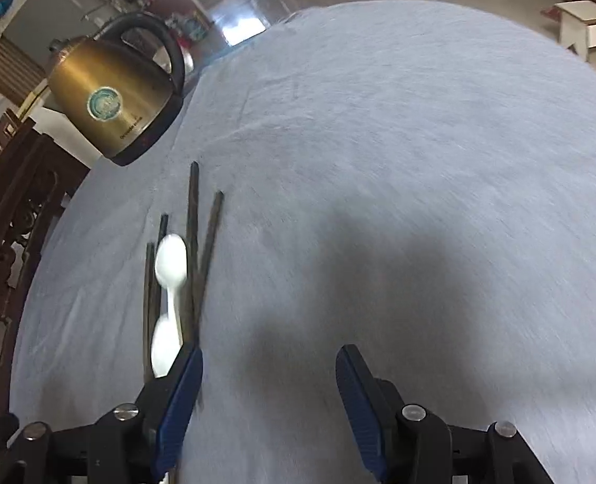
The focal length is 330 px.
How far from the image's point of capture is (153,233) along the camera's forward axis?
0.307 meters

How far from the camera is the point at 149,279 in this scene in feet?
0.887

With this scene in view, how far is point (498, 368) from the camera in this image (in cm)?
12.1

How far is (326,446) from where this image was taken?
13.9 cm

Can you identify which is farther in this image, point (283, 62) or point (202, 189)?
point (283, 62)

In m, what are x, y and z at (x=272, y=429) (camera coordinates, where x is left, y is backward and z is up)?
(0.012, -0.156, -0.102)

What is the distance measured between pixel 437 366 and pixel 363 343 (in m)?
0.041

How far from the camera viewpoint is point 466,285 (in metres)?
0.148

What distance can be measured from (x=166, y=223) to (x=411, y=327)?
248mm

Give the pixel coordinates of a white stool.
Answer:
(586, 20)

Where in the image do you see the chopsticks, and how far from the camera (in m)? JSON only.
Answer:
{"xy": [194, 231], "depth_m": 0.273}

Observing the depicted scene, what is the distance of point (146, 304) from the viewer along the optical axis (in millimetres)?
255

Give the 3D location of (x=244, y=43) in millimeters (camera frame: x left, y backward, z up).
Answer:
(84, -480, 346)

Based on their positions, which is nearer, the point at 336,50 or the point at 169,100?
the point at 336,50

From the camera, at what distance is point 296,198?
23.4 centimetres

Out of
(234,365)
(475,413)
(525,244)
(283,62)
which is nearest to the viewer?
(475,413)

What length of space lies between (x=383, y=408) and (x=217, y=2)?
493.5 centimetres

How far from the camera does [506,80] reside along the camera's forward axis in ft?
0.645

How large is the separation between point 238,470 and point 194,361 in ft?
0.325
